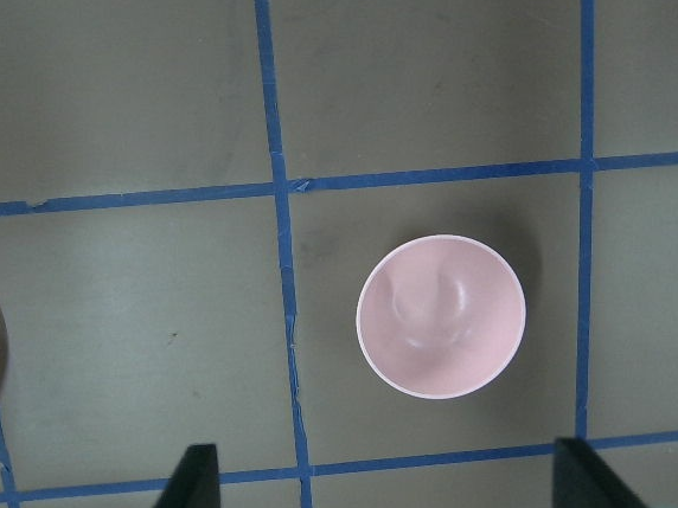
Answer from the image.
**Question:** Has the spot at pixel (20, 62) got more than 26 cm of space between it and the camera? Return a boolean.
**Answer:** True

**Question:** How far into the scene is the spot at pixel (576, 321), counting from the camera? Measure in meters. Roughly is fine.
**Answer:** Roughly 0.45 m.

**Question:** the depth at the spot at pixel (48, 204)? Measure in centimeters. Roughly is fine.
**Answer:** Roughly 41 cm.

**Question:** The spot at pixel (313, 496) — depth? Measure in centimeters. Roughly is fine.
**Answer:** Roughly 47 cm.

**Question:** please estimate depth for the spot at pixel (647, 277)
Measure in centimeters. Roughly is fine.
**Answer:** Roughly 44 cm.

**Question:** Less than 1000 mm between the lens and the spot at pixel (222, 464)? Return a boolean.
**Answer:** True

